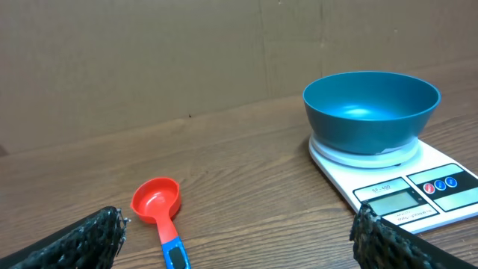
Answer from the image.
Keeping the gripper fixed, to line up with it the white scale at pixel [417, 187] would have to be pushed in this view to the left.
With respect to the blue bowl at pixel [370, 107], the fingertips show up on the left side of the frame.
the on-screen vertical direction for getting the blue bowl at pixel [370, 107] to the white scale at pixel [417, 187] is down
